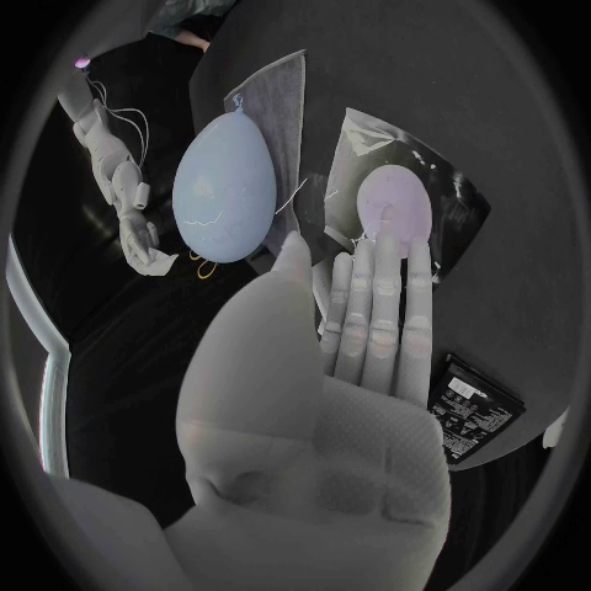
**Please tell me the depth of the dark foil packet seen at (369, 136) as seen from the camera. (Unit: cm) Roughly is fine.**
13 cm from the camera.

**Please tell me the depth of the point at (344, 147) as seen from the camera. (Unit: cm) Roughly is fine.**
15 cm from the camera.

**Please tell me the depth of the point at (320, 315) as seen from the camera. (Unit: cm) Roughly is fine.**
38 cm from the camera.

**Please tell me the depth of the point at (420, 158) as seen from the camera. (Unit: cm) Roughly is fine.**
11 cm from the camera.

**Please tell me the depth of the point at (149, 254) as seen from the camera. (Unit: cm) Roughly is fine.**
40 cm from the camera.

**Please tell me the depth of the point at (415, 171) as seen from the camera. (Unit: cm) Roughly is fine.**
11 cm from the camera.

